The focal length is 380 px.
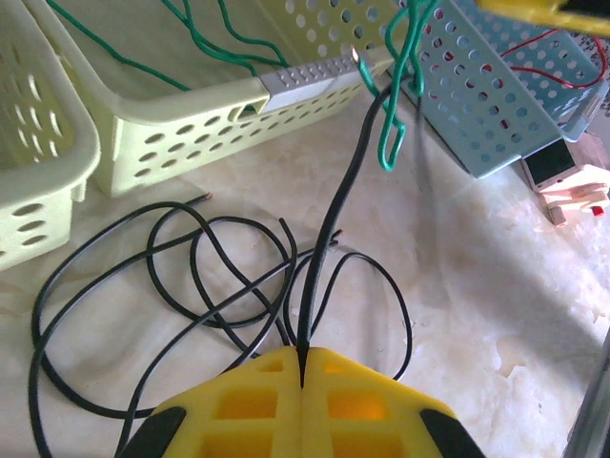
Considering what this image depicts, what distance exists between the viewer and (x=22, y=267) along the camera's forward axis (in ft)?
0.528

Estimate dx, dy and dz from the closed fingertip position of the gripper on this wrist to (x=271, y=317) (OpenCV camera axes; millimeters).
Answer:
(-15, 10, 103)

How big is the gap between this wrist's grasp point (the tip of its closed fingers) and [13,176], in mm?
90

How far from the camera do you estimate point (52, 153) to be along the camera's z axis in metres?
0.136

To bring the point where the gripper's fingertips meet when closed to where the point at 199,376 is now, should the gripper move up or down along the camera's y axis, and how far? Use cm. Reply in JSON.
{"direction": "down", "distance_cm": 3.4}

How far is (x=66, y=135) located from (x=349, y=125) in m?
0.225

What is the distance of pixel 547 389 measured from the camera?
28.6 cm

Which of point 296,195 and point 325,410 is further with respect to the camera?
point 296,195

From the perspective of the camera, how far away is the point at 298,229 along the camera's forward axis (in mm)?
238

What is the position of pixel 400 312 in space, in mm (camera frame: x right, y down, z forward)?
(68, 53, 249)

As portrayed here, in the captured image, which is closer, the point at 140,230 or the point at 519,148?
the point at 140,230

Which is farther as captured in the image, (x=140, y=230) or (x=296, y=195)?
(x=296, y=195)

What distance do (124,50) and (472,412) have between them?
318mm

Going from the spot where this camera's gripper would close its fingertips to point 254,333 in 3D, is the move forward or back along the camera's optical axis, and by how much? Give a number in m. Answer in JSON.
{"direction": "forward", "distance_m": 0.104}

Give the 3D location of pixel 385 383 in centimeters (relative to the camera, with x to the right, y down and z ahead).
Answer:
(1.7, 2.9, 7.3)

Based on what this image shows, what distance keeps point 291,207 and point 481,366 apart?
0.577ft

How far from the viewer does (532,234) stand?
0.367 metres

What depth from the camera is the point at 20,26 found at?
116mm

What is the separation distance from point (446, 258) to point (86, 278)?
9.67 inches

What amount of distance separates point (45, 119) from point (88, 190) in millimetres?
64

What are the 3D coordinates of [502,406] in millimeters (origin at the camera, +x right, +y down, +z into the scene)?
(141, 121, 257)

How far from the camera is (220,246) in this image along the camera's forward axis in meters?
0.201

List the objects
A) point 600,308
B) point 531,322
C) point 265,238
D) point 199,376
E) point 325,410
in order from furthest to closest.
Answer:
point 600,308
point 531,322
point 265,238
point 199,376
point 325,410

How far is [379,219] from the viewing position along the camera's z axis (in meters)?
0.276

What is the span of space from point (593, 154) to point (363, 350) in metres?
0.338

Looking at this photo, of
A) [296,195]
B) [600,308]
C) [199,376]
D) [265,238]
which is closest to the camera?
[199,376]

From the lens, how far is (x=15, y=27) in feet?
0.381
